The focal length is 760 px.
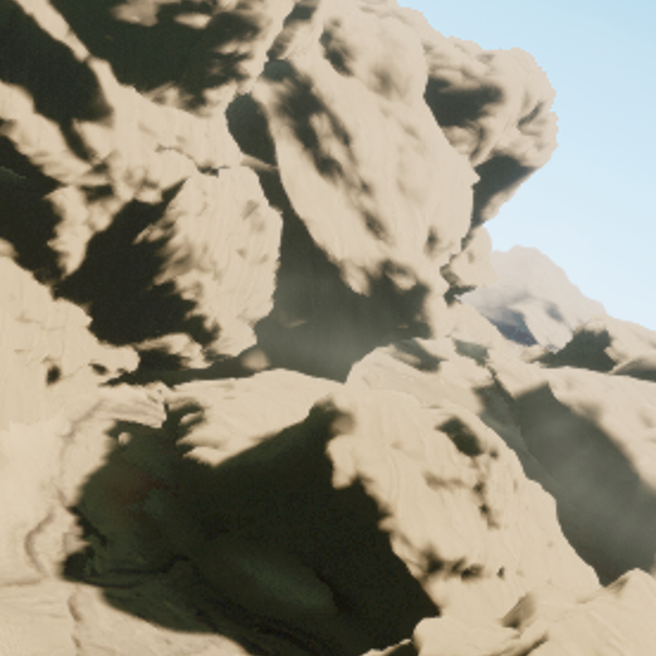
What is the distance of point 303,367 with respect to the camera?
7584 centimetres

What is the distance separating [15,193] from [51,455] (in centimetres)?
1900

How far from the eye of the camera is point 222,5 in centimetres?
5791

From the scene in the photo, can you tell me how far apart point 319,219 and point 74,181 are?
25780 millimetres

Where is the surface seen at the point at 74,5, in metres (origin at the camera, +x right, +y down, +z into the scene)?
(-15.87, -21.08, 55.79)

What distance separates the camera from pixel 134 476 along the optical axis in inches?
1843

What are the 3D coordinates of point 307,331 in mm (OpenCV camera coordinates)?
(-1280, 562, 75255)

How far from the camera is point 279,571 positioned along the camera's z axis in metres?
39.3

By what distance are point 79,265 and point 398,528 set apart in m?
29.6

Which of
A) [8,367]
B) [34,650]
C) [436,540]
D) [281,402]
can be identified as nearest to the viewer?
[34,650]

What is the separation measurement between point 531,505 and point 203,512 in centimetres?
1998

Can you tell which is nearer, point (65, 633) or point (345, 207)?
point (65, 633)

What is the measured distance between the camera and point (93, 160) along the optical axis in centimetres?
5506

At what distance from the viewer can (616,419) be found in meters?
70.3

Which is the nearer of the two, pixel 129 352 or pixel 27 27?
pixel 27 27

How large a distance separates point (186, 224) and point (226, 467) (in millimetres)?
21470

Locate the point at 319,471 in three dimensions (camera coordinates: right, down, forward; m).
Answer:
(-0.12, 7.59, 40.17)

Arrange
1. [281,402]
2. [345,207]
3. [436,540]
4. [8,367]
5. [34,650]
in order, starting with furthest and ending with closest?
[345,207]
[281,402]
[8,367]
[436,540]
[34,650]

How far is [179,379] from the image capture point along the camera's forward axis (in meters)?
71.5

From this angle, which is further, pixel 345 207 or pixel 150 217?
pixel 345 207

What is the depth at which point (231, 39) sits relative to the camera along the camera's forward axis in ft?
194

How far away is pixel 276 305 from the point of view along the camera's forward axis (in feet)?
243

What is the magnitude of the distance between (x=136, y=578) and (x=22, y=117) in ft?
103
